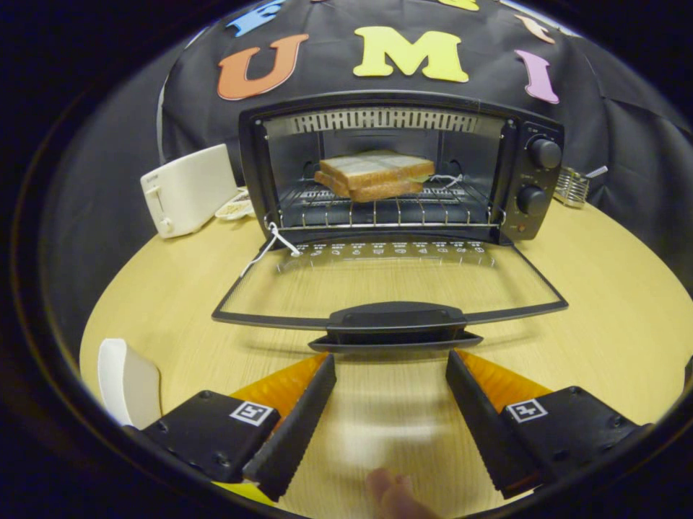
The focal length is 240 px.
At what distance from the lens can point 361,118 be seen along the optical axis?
219mm

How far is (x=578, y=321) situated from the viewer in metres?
0.13

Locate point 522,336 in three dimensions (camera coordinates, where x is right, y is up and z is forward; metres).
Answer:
(0.137, -0.071, 0.140)

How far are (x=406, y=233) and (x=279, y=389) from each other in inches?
7.45

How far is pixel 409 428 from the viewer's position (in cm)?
10.1

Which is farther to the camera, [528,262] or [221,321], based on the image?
[528,262]

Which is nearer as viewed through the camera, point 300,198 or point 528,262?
point 528,262

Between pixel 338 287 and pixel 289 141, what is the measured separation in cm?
20.8

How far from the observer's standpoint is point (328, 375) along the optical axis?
0.422ft

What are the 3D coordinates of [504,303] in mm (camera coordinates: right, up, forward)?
(140, -45, 173)

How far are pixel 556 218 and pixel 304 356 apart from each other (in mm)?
481

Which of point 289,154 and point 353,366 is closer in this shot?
point 353,366

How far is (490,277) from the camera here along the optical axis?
0.680 ft

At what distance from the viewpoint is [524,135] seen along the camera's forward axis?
0.14 meters

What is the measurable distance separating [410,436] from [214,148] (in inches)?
22.90

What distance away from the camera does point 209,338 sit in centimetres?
18.6

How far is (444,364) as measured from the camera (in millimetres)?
138

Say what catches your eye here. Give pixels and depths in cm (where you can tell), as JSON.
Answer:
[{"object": "toaster oven door", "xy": [384, 285], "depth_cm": 22.0}, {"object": "white toaster", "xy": [188, 189]}, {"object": "small dish", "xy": [236, 207], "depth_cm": 42.8}, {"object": "wire holder", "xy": [572, 185]}]
